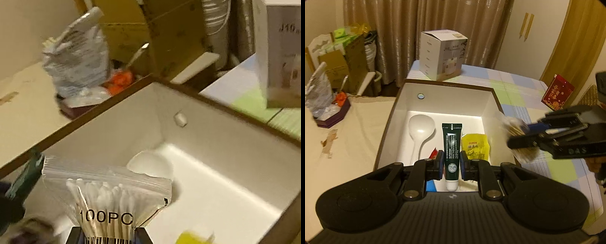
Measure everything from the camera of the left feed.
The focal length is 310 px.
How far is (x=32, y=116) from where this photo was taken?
1.214 meters

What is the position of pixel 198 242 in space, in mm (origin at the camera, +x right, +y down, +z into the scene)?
(49, 113, 282)

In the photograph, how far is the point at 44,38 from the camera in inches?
62.80

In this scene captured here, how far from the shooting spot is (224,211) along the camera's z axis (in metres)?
0.362

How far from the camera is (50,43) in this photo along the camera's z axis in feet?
3.571

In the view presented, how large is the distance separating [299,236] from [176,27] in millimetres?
1053

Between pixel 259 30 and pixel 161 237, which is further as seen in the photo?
pixel 259 30

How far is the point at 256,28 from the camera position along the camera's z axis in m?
0.502

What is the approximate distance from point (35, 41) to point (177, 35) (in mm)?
796

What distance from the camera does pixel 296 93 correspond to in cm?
46.6

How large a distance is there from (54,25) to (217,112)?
148.4cm

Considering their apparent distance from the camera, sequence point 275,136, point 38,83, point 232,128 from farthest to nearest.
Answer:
point 38,83
point 232,128
point 275,136

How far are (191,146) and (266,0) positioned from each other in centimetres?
23.7

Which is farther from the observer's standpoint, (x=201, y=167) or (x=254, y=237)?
(x=201, y=167)

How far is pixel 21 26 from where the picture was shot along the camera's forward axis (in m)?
1.488

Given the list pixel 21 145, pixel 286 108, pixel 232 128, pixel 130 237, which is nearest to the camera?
pixel 130 237

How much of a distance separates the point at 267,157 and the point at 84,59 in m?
0.926

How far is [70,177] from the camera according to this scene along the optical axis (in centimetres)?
13.4

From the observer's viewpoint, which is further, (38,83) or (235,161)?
(38,83)

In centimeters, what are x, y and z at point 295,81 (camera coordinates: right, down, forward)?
(23.0, -6.8, 45.4)

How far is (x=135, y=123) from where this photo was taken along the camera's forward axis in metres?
0.413

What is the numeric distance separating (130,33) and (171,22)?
6.75 inches

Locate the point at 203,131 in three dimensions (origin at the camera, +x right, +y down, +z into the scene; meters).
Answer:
(0.066, 0.011, 0.385)
